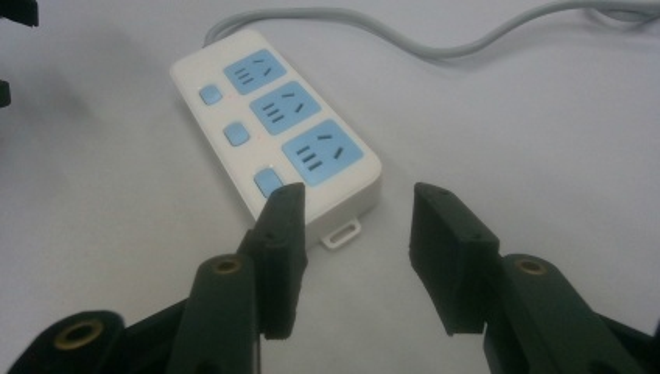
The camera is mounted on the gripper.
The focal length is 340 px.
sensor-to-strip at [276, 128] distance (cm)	20
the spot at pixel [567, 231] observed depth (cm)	18
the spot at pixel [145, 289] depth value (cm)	19
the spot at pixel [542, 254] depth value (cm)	17
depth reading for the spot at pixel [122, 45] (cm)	30
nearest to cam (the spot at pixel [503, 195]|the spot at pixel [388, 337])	spot at pixel [388, 337]
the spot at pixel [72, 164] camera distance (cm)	24
